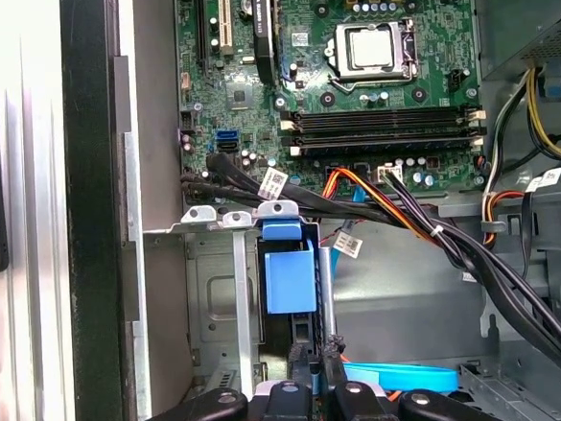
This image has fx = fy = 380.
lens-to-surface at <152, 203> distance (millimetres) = 224
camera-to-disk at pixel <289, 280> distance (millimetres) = 162
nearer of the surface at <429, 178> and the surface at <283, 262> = surface at <283, 262>
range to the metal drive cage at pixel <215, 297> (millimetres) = 315
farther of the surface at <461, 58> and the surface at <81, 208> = surface at <461, 58>
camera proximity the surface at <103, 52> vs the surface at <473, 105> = surface at <103, 52>
